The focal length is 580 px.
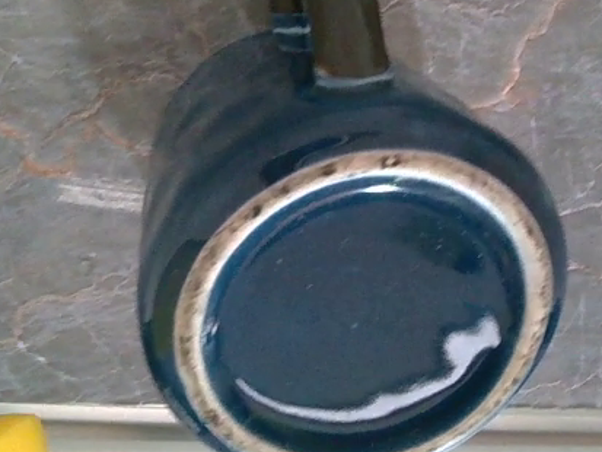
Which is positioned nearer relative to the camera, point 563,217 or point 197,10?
point 197,10

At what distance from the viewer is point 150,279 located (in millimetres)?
99

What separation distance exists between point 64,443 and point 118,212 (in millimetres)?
95

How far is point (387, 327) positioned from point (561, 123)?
4.73 inches

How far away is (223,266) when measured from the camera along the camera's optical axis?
0.09 m

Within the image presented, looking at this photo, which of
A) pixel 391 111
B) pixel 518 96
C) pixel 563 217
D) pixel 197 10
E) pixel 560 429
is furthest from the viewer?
pixel 560 429

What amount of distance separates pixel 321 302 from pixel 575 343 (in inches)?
6.81

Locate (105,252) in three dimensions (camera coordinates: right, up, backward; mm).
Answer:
(-61, -8, -182)

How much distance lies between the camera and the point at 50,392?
201 mm

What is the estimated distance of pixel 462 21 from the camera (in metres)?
0.17

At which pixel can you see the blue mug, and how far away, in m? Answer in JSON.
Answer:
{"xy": [356, 302], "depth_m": 0.102}

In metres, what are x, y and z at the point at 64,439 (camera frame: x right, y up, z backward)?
(-0.086, -0.077, -0.211)

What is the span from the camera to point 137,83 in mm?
162

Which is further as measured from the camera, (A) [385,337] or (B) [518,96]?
(B) [518,96]

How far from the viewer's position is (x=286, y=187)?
0.09 metres

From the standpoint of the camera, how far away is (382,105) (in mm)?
94

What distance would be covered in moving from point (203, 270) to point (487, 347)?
5.8 centimetres

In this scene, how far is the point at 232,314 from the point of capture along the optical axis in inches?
3.90
